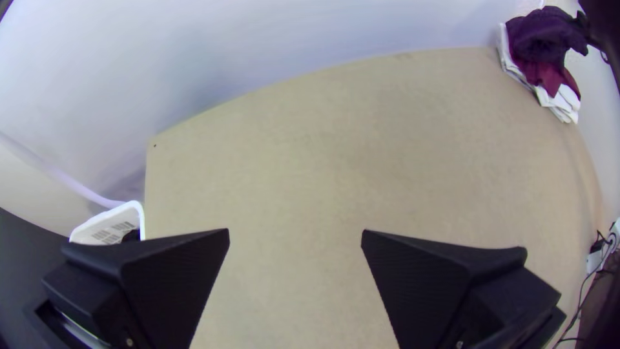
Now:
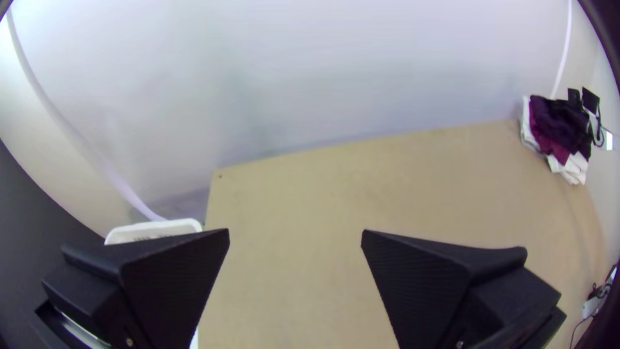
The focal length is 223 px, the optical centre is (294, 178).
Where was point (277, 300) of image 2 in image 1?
[228, 285]
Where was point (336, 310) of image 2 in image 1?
[299, 291]
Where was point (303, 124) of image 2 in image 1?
[240, 67]
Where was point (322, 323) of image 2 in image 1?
[284, 309]
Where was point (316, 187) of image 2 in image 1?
[258, 138]
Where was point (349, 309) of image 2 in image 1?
[314, 289]
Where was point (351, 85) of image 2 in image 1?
[291, 14]
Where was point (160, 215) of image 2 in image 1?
[120, 201]
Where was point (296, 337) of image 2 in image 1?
[257, 328]
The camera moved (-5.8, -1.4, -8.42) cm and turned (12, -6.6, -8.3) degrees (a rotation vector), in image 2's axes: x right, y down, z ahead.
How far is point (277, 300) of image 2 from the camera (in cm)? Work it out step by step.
Match in image 1: (228, 285)
Lens distortion: too large to triangulate
Depth by eye ≈ 33.6 cm
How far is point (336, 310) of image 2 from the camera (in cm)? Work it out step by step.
Match in image 1: (299, 291)
Lens distortion: too large to triangulate
Depth by eye ≈ 30.8 cm
